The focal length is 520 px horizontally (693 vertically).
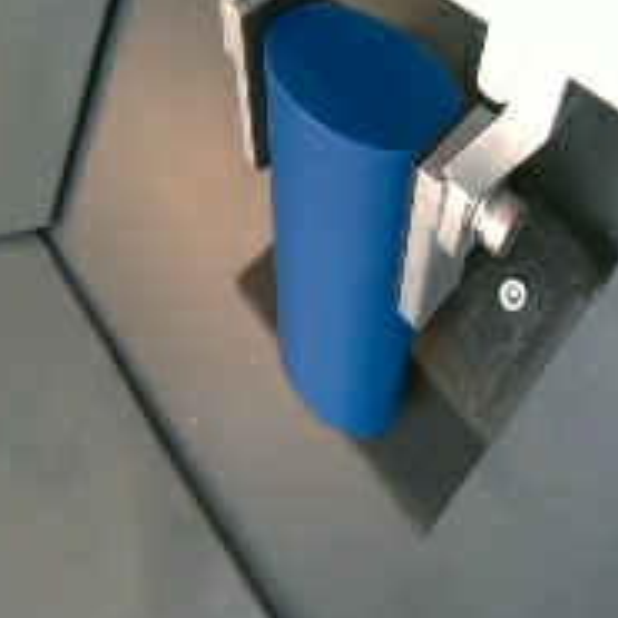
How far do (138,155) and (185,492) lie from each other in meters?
0.16

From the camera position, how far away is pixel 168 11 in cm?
30.2

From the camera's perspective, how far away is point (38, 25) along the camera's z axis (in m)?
0.32

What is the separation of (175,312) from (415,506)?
0.594 ft

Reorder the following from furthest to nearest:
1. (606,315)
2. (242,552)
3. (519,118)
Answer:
(242,552) → (606,315) → (519,118)

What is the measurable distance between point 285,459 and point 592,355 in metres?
0.16

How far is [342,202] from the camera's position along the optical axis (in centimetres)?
12.5

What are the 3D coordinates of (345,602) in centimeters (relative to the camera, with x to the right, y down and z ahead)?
(2.0, 11.8, 27.6)

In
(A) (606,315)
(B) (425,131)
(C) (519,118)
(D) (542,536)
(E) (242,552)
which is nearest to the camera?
(C) (519,118)

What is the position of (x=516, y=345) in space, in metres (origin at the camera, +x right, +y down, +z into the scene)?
(0.084, 0.011, 0.208)

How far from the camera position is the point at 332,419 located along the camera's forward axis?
179mm

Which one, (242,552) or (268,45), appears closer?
(268,45)

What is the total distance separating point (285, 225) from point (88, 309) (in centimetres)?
27.7

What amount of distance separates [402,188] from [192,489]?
0.813 ft

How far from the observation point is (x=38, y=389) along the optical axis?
348mm

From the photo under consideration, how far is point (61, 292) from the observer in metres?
0.37

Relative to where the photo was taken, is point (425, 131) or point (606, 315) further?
point (606, 315)

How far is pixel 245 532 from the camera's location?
31.2 cm

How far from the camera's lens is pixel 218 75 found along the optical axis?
287mm

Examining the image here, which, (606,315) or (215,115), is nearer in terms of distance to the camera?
(606,315)

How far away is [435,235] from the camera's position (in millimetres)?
114

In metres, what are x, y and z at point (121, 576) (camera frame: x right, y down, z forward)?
(-0.109, 0.117, 0.305)

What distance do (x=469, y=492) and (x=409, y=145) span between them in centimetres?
15.5
